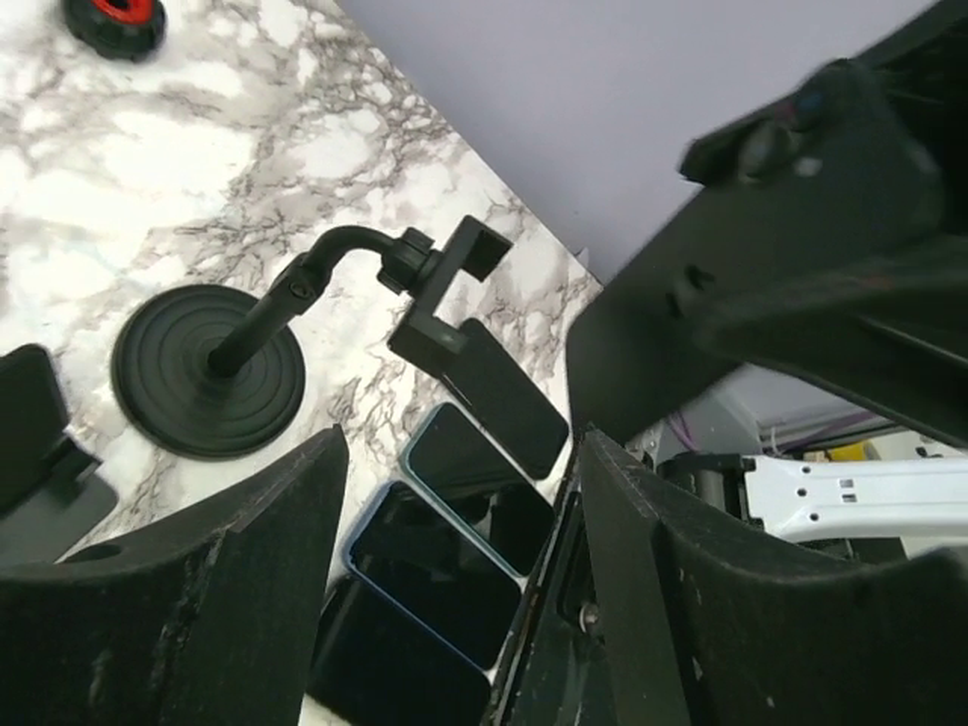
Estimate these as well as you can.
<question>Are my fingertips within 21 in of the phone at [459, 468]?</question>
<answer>yes</answer>
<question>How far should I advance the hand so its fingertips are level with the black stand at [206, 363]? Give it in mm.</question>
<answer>approx. 149 mm</answer>
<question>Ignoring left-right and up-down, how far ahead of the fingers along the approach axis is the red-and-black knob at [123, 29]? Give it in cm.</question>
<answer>approx. 32.6 cm</answer>
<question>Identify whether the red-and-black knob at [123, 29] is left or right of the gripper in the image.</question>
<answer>left</answer>
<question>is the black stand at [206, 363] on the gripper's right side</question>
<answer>no</answer>
